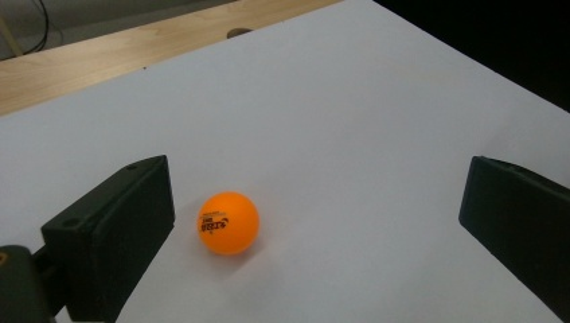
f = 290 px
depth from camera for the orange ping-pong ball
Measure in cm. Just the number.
17.3
